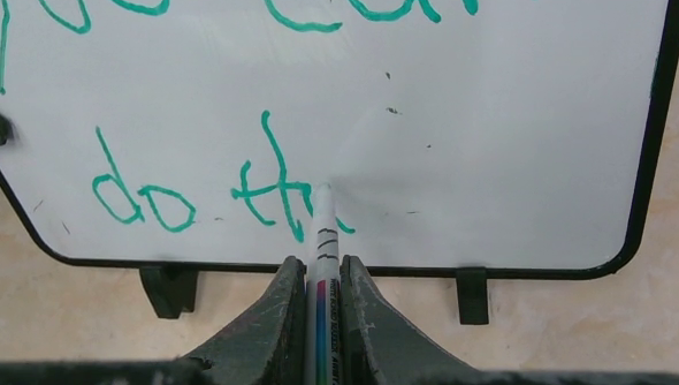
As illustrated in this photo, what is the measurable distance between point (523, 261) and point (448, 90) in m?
0.08

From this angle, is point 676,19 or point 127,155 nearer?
point 676,19

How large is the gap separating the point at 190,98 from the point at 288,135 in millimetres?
43

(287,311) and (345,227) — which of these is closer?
(287,311)

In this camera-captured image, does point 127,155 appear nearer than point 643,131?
No

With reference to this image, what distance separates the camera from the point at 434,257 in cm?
21.8

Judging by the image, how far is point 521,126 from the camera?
0.579 feet

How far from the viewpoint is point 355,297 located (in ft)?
0.34

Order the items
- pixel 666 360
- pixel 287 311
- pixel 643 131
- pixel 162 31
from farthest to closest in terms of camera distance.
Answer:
pixel 666 360
pixel 162 31
pixel 643 131
pixel 287 311

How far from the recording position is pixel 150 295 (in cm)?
25.5

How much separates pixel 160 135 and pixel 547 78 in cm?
15.6

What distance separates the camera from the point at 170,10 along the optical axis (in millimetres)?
183

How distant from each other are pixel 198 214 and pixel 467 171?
126mm

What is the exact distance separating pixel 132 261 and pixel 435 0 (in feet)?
0.67

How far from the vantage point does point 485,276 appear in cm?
21.3

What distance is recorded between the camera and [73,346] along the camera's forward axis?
282 mm

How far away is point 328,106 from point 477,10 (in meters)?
0.06

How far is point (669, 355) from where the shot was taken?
0.22 meters

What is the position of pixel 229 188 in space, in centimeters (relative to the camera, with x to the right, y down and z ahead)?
(-4.9, -0.2, 22.4)

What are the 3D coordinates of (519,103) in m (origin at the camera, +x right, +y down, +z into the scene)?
(0.062, -0.031, 0.172)

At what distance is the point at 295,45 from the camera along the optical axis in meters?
0.18

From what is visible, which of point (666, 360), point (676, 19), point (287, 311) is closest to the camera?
point (287, 311)

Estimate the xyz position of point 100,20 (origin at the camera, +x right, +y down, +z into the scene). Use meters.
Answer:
(-0.092, -0.066, 0.192)
